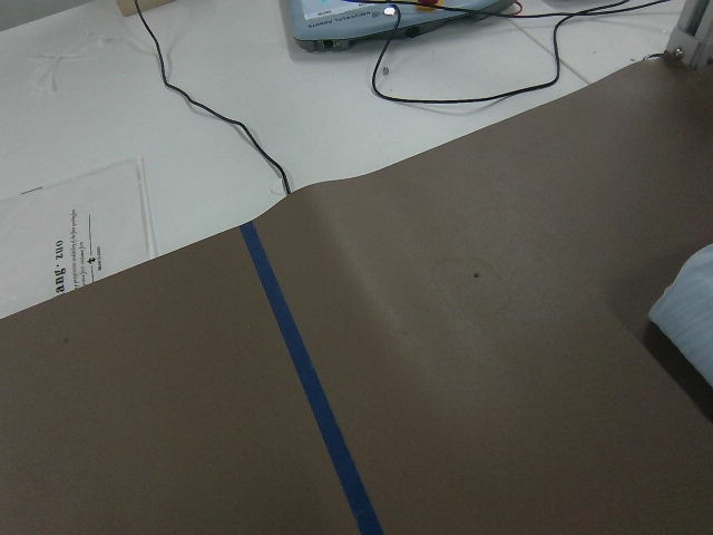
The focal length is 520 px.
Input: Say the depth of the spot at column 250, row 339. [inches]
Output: 12.6 inches, roughly.
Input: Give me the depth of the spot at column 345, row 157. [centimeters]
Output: 55.8 centimeters or so.
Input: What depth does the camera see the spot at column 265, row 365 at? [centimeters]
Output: Close to 30.8 centimeters.
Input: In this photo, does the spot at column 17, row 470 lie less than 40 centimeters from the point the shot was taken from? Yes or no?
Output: yes
